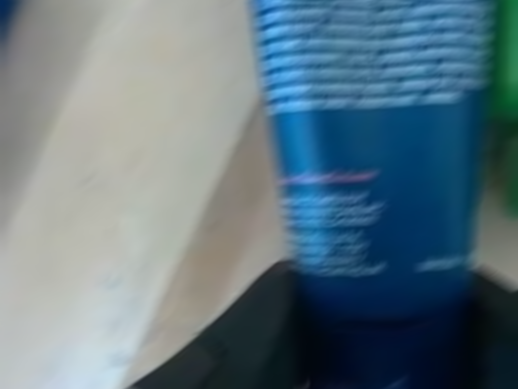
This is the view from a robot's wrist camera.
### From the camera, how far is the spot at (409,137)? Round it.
Roughly 8 centimeters from the viewpoint.

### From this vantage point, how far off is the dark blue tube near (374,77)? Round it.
It's about 8 centimeters away.

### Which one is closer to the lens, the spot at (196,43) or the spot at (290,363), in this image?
the spot at (290,363)

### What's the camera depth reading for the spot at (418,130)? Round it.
Roughly 8 centimeters.

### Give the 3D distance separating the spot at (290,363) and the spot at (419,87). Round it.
~4 centimeters

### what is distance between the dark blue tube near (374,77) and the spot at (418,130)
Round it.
roughly 1 centimeter

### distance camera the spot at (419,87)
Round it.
Close to 8 centimeters.

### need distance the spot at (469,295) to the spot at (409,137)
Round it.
It's about 3 centimeters.

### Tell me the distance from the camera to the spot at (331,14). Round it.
The depth is 8 centimeters.

